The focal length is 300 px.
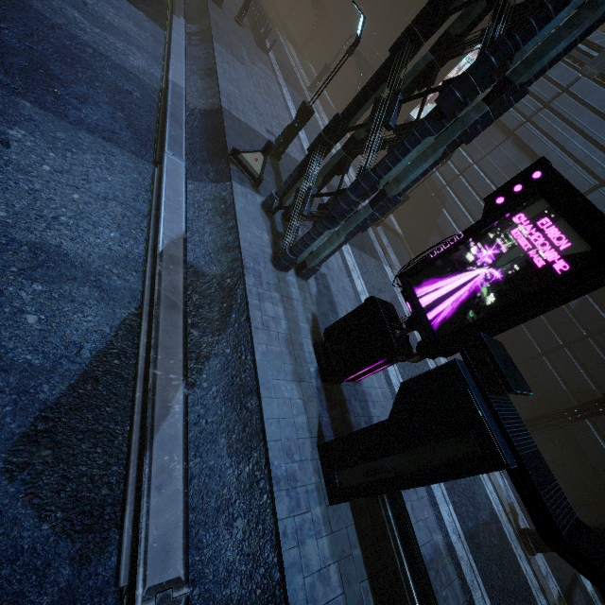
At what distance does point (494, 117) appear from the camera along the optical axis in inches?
249

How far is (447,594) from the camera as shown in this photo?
670cm

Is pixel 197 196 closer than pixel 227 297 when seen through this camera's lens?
No

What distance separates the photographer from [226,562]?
4914 millimetres

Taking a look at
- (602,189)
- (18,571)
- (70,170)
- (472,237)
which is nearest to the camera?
(18,571)

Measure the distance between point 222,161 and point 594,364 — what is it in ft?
57.5

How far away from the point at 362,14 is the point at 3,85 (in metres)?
10.4

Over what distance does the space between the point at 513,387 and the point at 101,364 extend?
689 centimetres

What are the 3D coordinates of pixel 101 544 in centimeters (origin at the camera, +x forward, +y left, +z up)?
(433, 287, -347)

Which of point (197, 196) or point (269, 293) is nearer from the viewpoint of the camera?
point (269, 293)

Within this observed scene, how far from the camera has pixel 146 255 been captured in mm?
7320

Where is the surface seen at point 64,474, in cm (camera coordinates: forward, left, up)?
(446, 351, -253)

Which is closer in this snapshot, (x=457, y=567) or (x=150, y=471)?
(x=150, y=471)

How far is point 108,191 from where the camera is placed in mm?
7746

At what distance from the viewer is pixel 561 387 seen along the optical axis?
13.8 m

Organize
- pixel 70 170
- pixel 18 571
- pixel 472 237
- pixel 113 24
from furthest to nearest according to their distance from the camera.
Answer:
pixel 113 24, pixel 70 170, pixel 472 237, pixel 18 571

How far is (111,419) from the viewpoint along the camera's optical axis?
17.1 feet

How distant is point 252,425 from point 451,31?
10.0 metres

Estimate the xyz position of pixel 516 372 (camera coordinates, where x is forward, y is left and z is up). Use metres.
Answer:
(5.09, -3.60, -1.18)

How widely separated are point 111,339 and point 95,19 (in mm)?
13762

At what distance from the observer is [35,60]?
848 centimetres

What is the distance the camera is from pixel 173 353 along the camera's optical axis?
5805 millimetres

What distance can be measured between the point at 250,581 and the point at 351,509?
7.49ft
